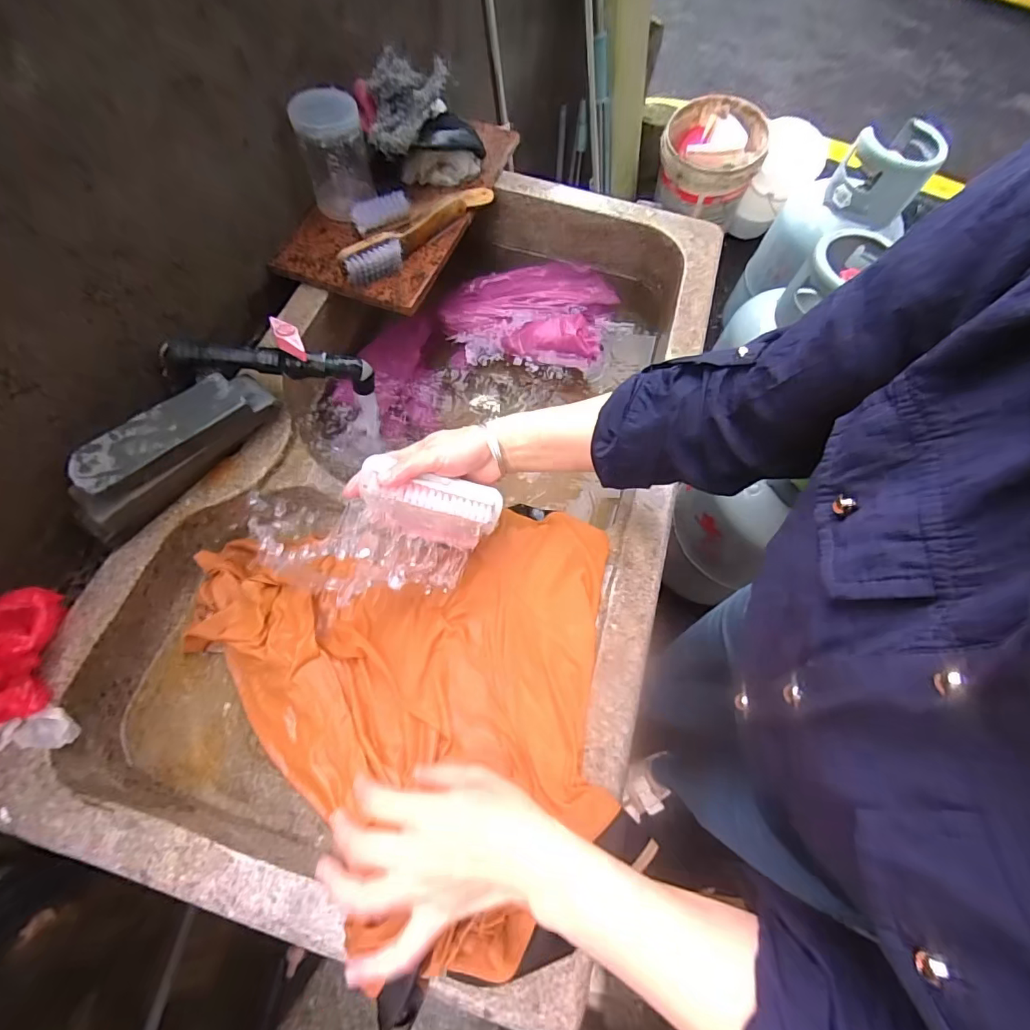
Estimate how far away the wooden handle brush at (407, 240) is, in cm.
65.0
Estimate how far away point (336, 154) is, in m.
0.595
